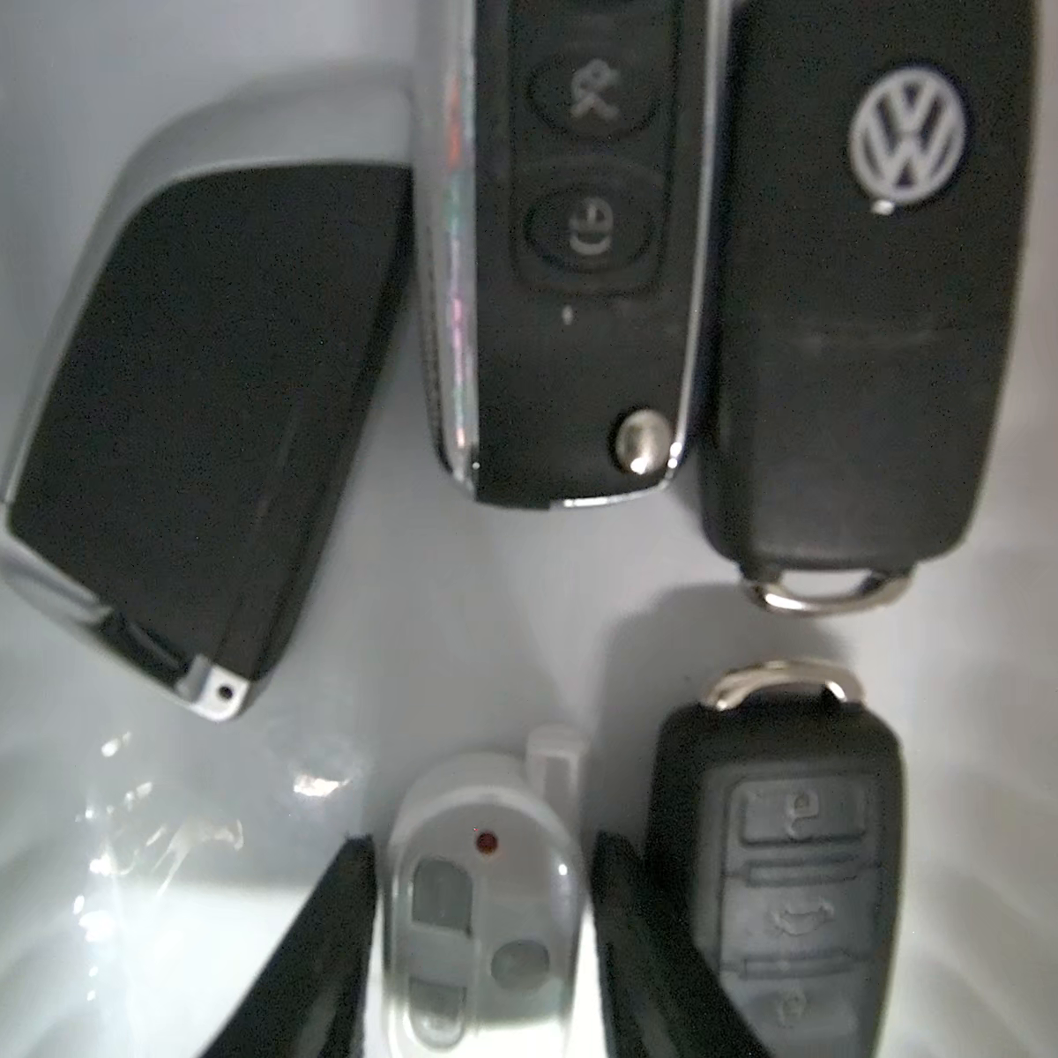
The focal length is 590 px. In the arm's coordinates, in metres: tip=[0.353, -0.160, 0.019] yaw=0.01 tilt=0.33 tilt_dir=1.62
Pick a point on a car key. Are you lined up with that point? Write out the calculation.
Car key: at (488, 924)
Where the gripper would land: (495, 866)
Error right in the image ≈ -0.001 m
Error up in the image ≈ 0.003 m
Image right, in the arm's axes = (cos(yaw), sin(yaw)) = (cos(0.01), sin(0.01)) = (1.000, 0.010)
Image up, in the arm's axes = (-sin(yaw), cos(yaw)) = (-0.010, 1.000)
Move = error right * image right + error up * image up = -0.001 * (1.000, 0.010) + 0.003 * (-0.010, 1.000) = (-0.001, 0.003) m
Target = tip + move = (0.353, -0.160) + (-0.001, 0.003) = (0.352, -0.157) m
Distance to move = sqrt((-0.001)^2 + 0.003^2) = 0.003 m
Lined up (within 0.02 m)? 0.003 < 0.02, so yes
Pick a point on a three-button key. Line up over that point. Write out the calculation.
Three-button key: at (774, 880)
Where the gripper would land: (495, 866)
Error right in the image ≈ 0.037 m
Error up in the image ≈ 0.009 m, after correcting for the viewing angle (in raw pixels, the point is below the landing spot)
Image right, in the arm's axes = (cos(yaw), sin(yaw)) = (cos(0.01), sin(0.01)) = (1.000, 0.010)
Image up, in the arm's axes = (-sin(yaw), cos(yaw)) = (-0.010, 1.000)
Move = error right * image right + error up * image up = 0.037 * (1.000, 0.010) + 0.009 * (-0.010, 1.000) = (0.037, 0.009) m
Target = tip + move = (0.353, -0.160) + (0.037, 0.009) = (0.390, -0.151) m
Distance to move = sqrt(0.037^2 + 0.009^2) = 0.038 m
Lined up to begin with (within 0.02 m)? 0.038 >= 0.02, so no
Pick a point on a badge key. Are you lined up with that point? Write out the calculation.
Badge key: at (867, 302)
Where the gripper would land: (495, 866)
Error right in the image ≈ 0.042 m
Error up in the image ≈ 0.078 m
Image right, in the arm's axes = (cos(yaw), sin(yaw)) = (cos(0.01), sin(0.01)) = (1.000, 0.010)
Image up, in the arm's axes = (-sin(yaw), cos(yaw)) = (-0.010, 1.000)
Move = error right * image right + error up * image up = 0.042 * (1.000, 0.010) + 0.078 * (-0.010, 1.000) = (0.041, 0.078) m
Target = tip + move = (0.353, -0.160) + (0.041, 0.078) = (0.394, -0.082) m
Distance to move = sqrt(0.041^2 + 0.078^2) = 0.088 m
Lined up (within 0.02 m)? 0.088 >= 0.02, so no
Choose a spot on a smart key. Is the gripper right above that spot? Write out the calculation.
Smart key: at (207, 430)
Where the gripper would land: (495, 866)
Error right in the image ≈ -0.035 m
Error up in the image ≈ 0.064 m
Image right, in the arm's axes = (cos(yaw), sin(yaw)) = (cos(0.01), sin(0.01)) = (1.000, 0.010)
Image up, in the arm's axes = (-sin(yaw), cos(yaw)) = (-0.010, 1.000)
Move = error right * image right + error up * image up = -0.035 * (1.000, 0.010) + 0.064 * (-0.010, 1.000) = (-0.036, 0.064) m
Target = tip + move = (0.353, -0.160) + (-0.036, 0.064) = (0.317, -0.096) m
Distance to move = sqrt((-0.036)^2 + 0.064^2) = 0.073 m
Lined up (within 0.02 m)? 0.073 >= 0.02, so no
